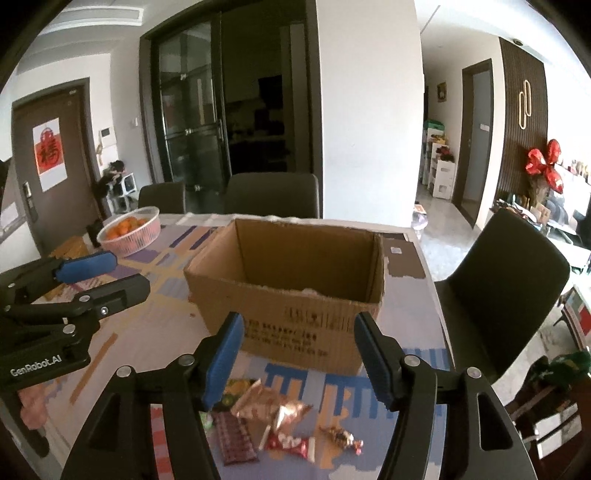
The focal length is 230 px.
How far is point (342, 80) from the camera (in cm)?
100.2
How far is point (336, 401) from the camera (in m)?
0.254
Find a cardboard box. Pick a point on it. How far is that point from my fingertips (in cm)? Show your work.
Where the fingertips would meet: at (300, 316), depth: about 12.9 cm
Cardboard box: at (298, 284), depth: about 40.5 cm
Ahead = object depth - fingertip depth = 40.5 - 12.9 = 27.6 cm
Right of the fingertips: about -0.2 cm
Down from the fingertips: about 1.7 cm
Total distance = sqrt(ahead^2 + right^2 + down^2) = sqrt(27.6^2 + (-0.2)^2 + 1.7^2) = 27.7 cm
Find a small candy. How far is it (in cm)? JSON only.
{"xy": [304, 447], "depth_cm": 19.0}
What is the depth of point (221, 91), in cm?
128.4
